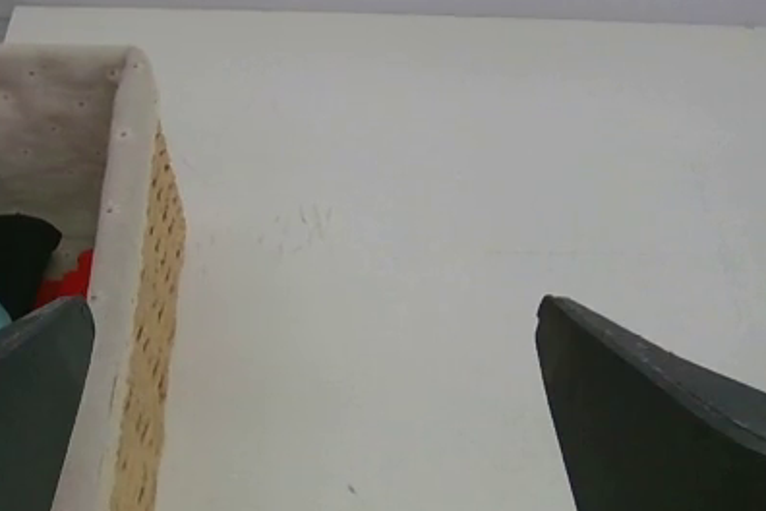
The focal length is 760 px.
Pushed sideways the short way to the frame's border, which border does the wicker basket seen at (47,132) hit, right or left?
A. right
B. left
B. left
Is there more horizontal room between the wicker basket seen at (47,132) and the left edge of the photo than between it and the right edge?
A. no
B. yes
A. no
